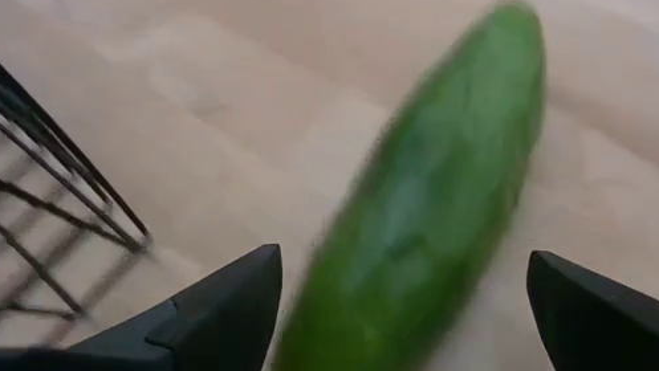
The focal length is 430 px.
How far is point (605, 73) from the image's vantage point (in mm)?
169

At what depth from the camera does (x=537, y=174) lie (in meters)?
0.154

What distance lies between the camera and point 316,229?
16.1 cm

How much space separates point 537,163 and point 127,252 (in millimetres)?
159

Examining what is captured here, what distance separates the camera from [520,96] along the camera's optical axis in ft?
0.435

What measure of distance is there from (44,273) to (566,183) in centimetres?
20.0

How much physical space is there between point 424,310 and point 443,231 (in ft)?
0.071

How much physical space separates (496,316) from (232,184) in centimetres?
11.0

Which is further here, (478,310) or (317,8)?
(317,8)

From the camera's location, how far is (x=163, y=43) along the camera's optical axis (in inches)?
8.91

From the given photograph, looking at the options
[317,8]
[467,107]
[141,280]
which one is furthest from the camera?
[317,8]

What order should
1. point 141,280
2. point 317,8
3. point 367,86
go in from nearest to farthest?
point 141,280 → point 367,86 → point 317,8

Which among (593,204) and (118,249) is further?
(118,249)

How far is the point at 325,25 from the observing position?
0.212m

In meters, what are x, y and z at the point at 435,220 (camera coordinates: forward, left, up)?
(0.115, -0.029, -0.010)

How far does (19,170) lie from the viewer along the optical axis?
203 millimetres

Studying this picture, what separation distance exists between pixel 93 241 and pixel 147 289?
34 millimetres

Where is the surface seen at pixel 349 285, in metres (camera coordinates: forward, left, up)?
(0.111, -0.005, -0.026)

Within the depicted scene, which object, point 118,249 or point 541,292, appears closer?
point 541,292

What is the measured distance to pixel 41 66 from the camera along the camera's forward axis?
0.234 m

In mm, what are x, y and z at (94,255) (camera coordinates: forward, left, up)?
(174, 90, -27)

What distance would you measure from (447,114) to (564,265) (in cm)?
5.6

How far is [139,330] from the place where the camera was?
0.066m
